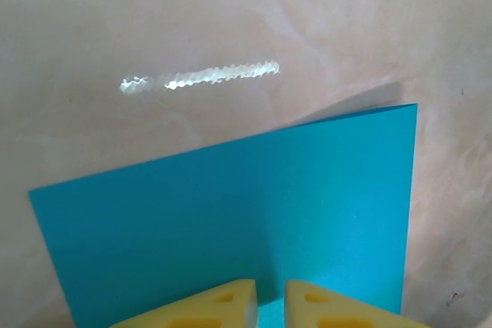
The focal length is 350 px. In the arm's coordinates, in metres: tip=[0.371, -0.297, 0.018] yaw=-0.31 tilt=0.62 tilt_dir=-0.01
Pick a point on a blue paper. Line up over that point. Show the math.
Blue paper: pixel (304, 202)
Going straight down, the gripper lands at: (264, 291)
Offset right in the image ≈ 0.012 m
Offset up in the image ≈ 0.024 m
Image right, in the arm's axes = (cos(yaw), sin(yaw)) = (cos(-0.31), sin(-0.31)) = (0.952, -0.305)
Image up, in the arm's axes = (-sin(yaw), cos(yaw)) = (0.305, 0.952)
Move = offset right × image right + offset up × image up = 0.012 × (0.952, -0.305) + 0.024 × (0.305, 0.952) = (0.019, 0.019) m
Goal = tip + move = (0.371, -0.297) + (0.019, 0.019) = (0.390, -0.278) m
Length of the move = √(0.019² + 0.019²) = 0.027 m
Lined up before moving (within 0.02 m)? 0.027 ≥ 0.02, so no
